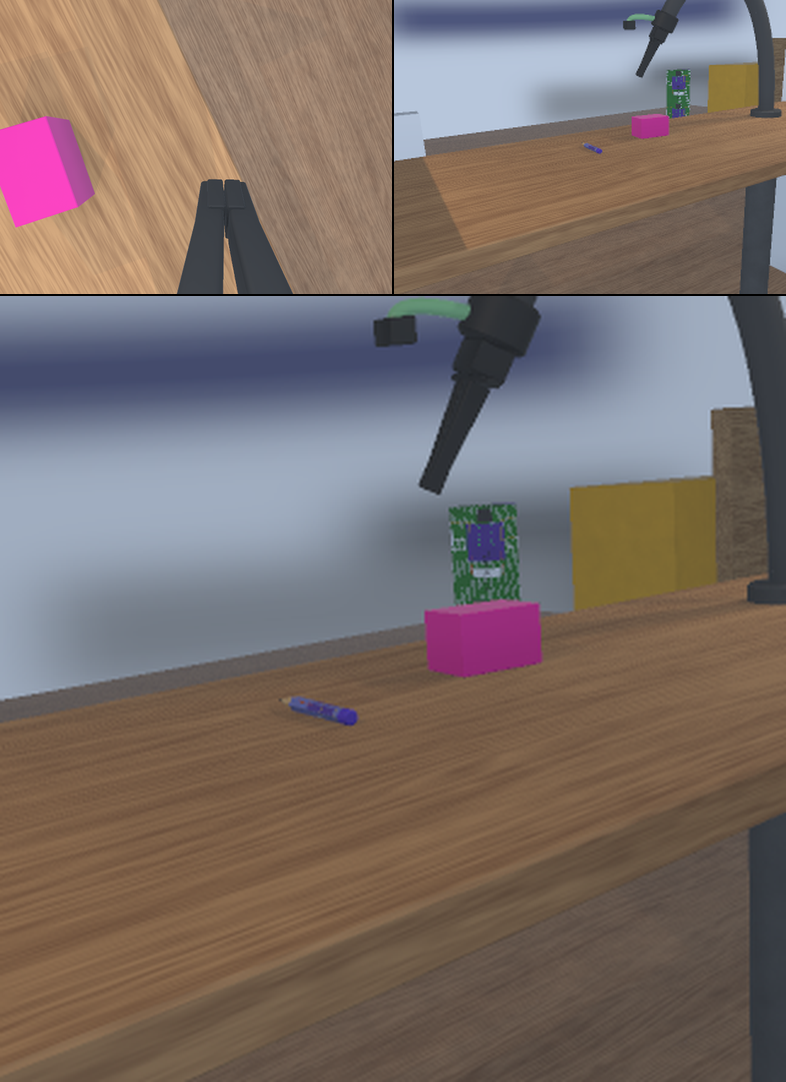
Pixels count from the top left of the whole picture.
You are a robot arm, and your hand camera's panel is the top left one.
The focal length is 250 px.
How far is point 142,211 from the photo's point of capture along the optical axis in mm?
267

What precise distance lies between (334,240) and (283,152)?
1.480ft

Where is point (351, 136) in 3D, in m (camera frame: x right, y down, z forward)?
(0.663, -0.046, 1.088)

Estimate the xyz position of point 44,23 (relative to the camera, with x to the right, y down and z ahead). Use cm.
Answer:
(-14.8, -12.1, 24.9)

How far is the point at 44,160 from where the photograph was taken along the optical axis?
0.21m

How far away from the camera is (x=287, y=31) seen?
1038 mm

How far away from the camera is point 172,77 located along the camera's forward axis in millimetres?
265

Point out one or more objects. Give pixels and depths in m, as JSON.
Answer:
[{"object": "block", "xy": [41, 169], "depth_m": 0.207}]

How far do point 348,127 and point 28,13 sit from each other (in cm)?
116.7

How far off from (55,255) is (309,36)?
1146 mm

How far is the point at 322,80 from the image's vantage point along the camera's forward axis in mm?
1064

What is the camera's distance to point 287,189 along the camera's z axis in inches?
41.99

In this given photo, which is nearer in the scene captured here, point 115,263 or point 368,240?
point 115,263

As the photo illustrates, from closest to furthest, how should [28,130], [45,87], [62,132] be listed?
[28,130]
[62,132]
[45,87]

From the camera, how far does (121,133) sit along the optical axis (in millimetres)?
262

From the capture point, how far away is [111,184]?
0.862 ft

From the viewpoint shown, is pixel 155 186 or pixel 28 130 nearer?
pixel 28 130

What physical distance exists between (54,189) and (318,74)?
1.11 meters
